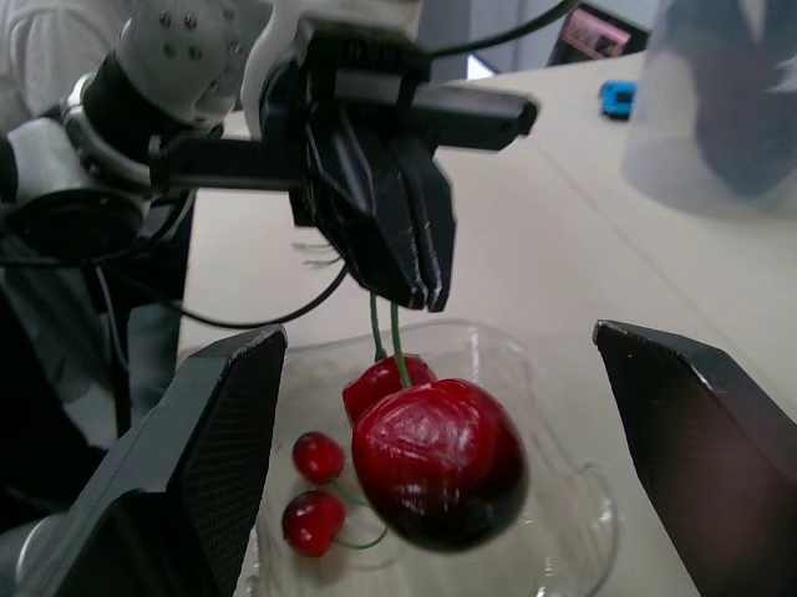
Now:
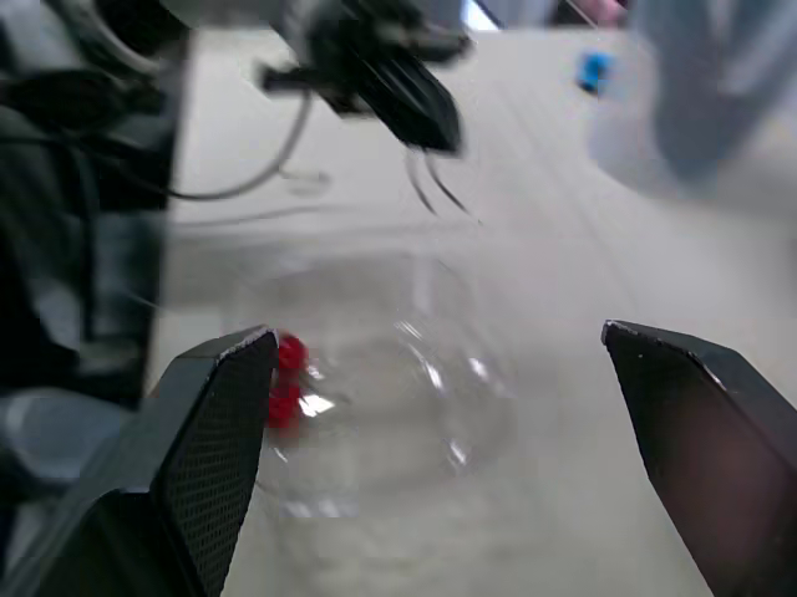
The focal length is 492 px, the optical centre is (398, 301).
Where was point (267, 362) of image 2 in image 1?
on the gripper
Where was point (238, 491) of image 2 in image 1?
on the gripper
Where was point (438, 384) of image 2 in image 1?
hidden
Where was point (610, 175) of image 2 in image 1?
[655, 202]
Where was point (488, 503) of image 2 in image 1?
out of view
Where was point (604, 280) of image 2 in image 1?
[673, 318]
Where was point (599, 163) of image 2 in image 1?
[640, 191]
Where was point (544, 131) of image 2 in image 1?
[573, 166]
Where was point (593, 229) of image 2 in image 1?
[647, 262]
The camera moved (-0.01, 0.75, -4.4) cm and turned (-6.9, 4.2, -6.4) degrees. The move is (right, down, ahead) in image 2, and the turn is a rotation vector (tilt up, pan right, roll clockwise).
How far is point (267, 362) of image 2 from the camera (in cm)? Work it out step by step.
In image 1: it moves with the camera, so can't triangulate
Depth ~ 9.6 cm
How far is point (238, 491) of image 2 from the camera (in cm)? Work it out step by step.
In image 1: it moves with the camera, so can't triangulate
Depth ~ 7.7 cm
